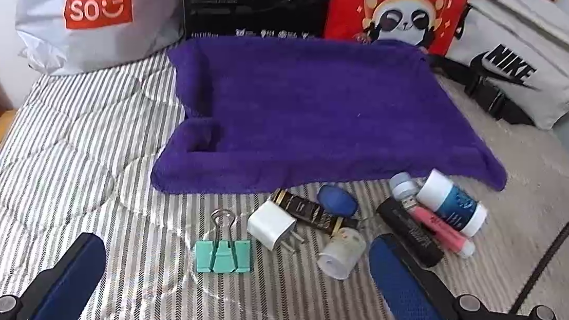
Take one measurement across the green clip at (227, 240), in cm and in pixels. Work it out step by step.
True span ≈ 4.1 cm
Opposite edges: (197, 240), (249, 240)
Span in the image = 249 - 197 = 52 px
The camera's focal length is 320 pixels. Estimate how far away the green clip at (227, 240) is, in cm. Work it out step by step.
Distance = focal length · true span / span in the image = 320 · 4.1 / 52 = 25.2 cm
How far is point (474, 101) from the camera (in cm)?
40.4
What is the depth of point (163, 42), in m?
0.43
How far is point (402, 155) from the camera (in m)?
0.27
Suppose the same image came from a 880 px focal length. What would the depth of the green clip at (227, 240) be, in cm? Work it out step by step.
Distance = focal length · true span / span in the image = 880 · 4.1 / 52 = 69.4 cm
